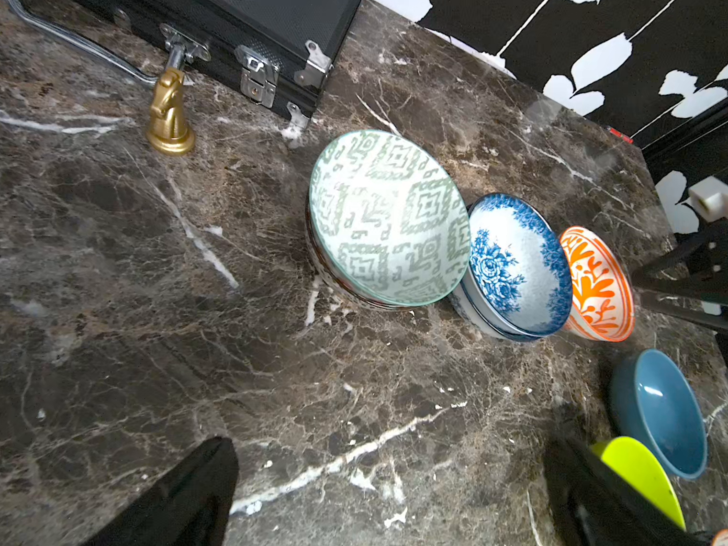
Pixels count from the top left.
Is the spot at <86, 199> more distant from the camera than 40 centimeters?
=> Nope
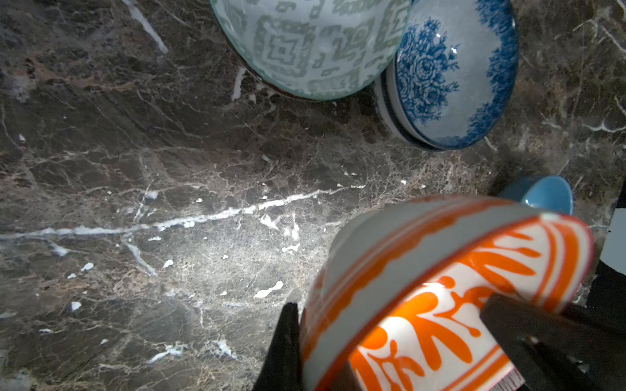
Is the spot at <538, 12> more distant from the camera than 60 centimeters?
=> Nope
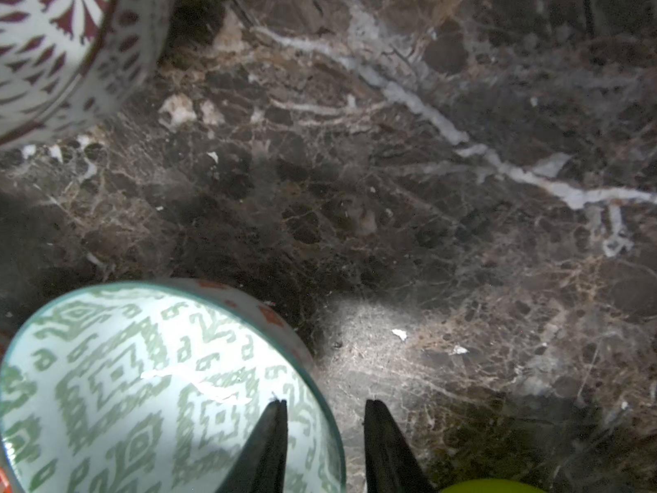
Is the spot at <438, 143> more distant from the camera than 8 centimeters?
=> Yep
